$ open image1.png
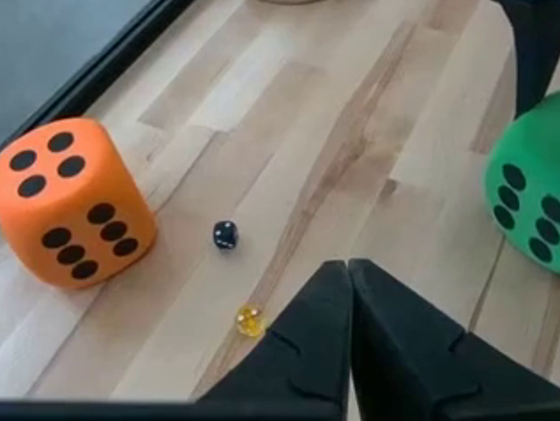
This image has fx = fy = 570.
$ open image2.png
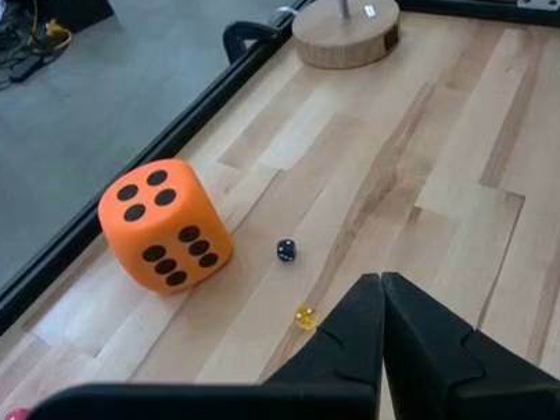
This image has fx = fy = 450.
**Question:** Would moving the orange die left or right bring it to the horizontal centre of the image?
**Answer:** right

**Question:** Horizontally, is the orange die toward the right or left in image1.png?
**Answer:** left

